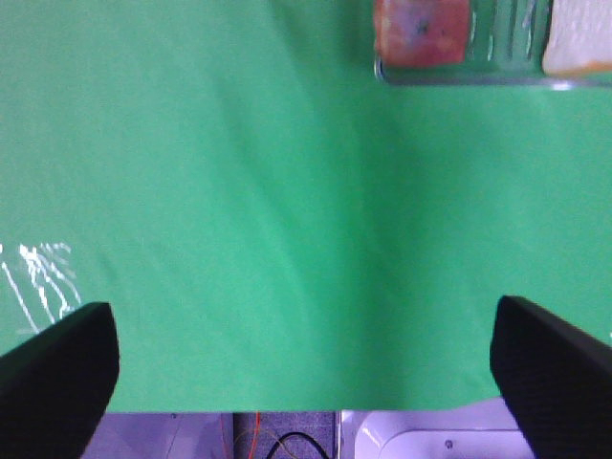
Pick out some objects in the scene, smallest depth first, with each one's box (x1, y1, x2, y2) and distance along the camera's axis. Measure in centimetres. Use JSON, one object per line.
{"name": "red block", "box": [375, 0, 470, 68], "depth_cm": 27.1}
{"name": "clear plastic tray", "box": [374, 0, 612, 90], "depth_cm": 27.4}

